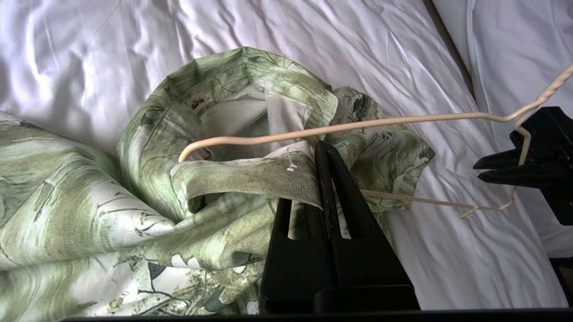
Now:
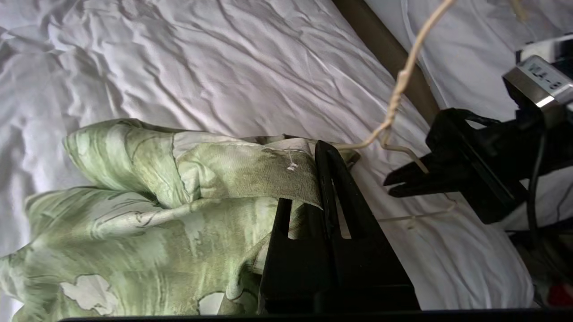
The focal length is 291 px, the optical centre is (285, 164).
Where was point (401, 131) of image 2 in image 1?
[469, 140]
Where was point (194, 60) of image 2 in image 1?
[272, 16]
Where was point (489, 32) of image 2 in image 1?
[563, 49]
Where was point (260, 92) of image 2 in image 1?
[337, 68]
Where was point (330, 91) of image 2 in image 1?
[406, 82]
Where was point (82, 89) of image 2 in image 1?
[151, 24]
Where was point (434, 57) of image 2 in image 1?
[491, 65]
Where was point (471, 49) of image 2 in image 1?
[536, 63]
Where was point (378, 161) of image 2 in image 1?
[446, 169]
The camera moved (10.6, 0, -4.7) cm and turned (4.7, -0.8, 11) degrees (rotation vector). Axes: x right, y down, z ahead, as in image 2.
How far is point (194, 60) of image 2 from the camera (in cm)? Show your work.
In image 1: (272, 16)
Lens distortion: small
Without the rotation = (272, 16) rotated by (-4.7, 0.8, -11) degrees = (252, 49)
Parallax in x = 252 - 194 = 58 px
Pixels from centre = 252 - 285 = -33 px
Depth = (focal length * move right - pixels from centre * move ahead) / parallax = (291 * 10.6 - (-33) * (-4.7)) / 58 = (3084.6 - 155.1) / 58 = 2929.5 / 58 = 50.5 cm
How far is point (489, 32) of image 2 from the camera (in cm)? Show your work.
In image 1: (563, 49)
Lens distortion: small
Without the rotation = (563, 49) rotated by (-4.7, 0.8, -11) degrees = (536, 25)
Parallax in x = 536 - 489 = 47 px
Pixels from centre = 536 - 285 = 251 px
Depth = (focal length * move right - pixels from centre * move ahead) / parallax = (291 * 10.6 - 251 * (-4.7)) / 47 = (3084.6 - (-1179.7)) / 47 = 4264.3 / 47 = 90.7 cm
